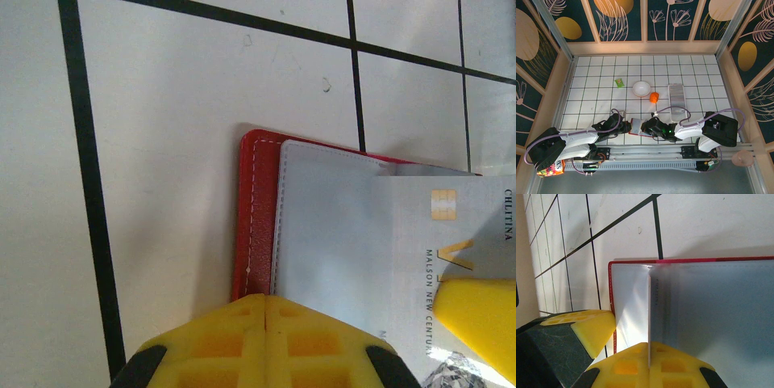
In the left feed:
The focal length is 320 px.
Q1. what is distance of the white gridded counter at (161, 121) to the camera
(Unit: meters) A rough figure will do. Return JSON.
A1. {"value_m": 0.08}

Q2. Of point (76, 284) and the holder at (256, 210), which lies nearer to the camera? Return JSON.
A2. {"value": "point (76, 284)"}

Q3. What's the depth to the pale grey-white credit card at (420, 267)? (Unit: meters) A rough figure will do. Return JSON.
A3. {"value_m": 0.12}

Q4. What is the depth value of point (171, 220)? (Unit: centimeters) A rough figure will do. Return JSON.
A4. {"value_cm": 8}

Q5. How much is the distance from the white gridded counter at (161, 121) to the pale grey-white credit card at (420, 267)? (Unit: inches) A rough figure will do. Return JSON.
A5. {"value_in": 4}

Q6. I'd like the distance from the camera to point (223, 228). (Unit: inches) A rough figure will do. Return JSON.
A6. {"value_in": 4}

